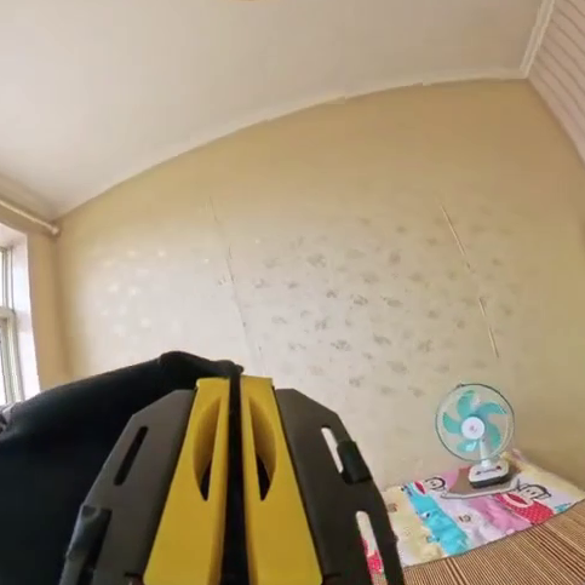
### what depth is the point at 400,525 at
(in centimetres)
119 centimeters

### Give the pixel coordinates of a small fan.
474,431

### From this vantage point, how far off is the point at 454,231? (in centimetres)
203 centimeters

